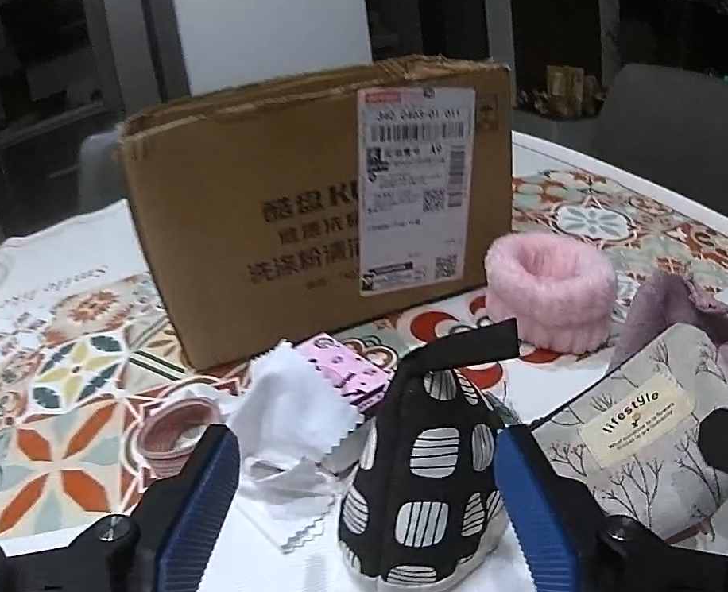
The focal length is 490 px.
| farthest of the spot at (515, 48) and the spot at (199, 191) | The spot at (515, 48) |
| the spot at (420, 446) observed depth | 14 cm |
| proximity winner the spot at (399, 473) vs the spot at (39, 452) | The spot at (399, 473) |
| the spot at (695, 396) distance from viewpoint | 16 cm |
| distance the spot at (199, 191) to the spot at (399, 473) | 17 cm |
| true distance the spot at (515, 48) to the spot at (683, 1) | 139 cm |
